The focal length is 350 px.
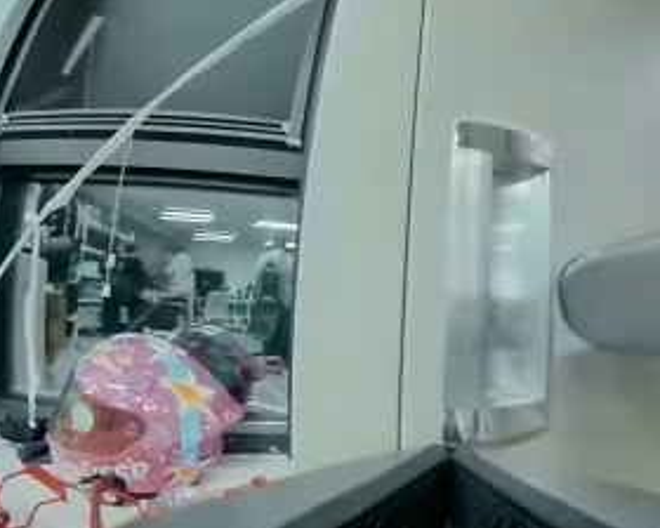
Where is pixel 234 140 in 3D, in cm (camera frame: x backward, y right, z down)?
(-84.1, -22.9, -28.6)

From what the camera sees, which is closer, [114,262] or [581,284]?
[581,284]

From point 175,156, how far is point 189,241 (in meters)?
0.198

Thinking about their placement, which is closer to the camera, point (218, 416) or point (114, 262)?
point (218, 416)

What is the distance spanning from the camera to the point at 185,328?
86.2 cm

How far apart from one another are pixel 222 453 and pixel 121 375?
304mm

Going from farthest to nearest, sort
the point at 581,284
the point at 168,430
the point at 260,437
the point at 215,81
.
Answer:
the point at 215,81 → the point at 260,437 → the point at 168,430 → the point at 581,284

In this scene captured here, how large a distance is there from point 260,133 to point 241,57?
1.070 feet

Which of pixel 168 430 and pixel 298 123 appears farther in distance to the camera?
pixel 298 123

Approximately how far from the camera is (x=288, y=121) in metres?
0.850

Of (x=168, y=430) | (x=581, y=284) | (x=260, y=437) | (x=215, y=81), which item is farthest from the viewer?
(x=215, y=81)

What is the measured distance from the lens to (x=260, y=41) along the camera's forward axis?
0.980 metres

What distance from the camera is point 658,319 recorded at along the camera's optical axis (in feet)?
0.156

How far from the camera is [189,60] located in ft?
3.334

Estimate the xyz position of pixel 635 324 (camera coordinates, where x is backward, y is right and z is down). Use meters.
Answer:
(-0.053, 0.059, 0.012)

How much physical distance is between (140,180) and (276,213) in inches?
13.31

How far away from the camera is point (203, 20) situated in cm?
101.5

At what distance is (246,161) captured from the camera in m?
0.842

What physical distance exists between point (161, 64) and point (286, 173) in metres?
0.592

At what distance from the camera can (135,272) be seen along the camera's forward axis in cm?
86.1

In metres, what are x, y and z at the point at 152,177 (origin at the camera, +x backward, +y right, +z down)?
(-0.847, -0.425, -0.200)

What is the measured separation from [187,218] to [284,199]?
0.764 ft

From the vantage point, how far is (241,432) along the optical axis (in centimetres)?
79.3
